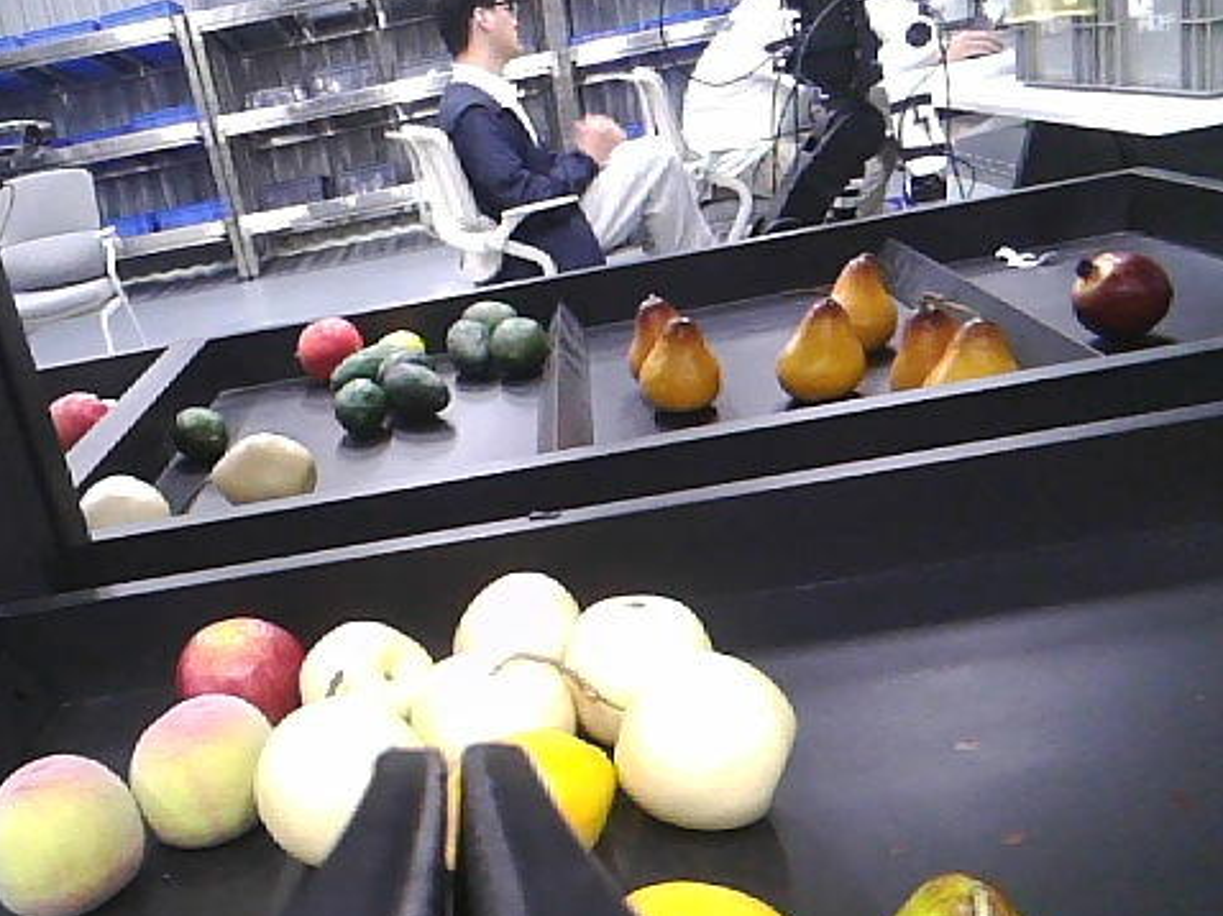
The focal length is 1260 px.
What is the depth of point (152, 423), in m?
1.321
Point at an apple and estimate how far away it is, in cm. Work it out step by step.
Position in the image: (1121, 287)
Endpoints: (1123, 252), (1123, 339)
Span in pixels = 339 - 252 = 87 px
True span ≈ 7.5 cm
Depth = focal length * true span / span in pixels = 1260 * 7.5 / 87 = 108.6 cm
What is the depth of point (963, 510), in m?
0.793
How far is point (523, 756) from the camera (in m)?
0.112
